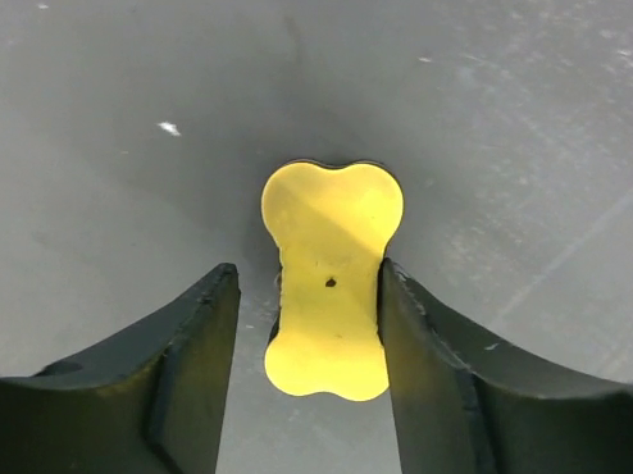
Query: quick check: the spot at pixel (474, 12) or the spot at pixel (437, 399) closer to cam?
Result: the spot at pixel (437, 399)
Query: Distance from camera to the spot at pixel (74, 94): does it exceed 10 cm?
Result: yes
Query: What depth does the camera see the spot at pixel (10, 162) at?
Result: 16.1 cm
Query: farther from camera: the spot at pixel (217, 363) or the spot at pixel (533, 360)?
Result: the spot at pixel (217, 363)
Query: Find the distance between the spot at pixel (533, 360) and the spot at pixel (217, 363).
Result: 6.9 cm
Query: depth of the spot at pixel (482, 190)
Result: 14.9 cm
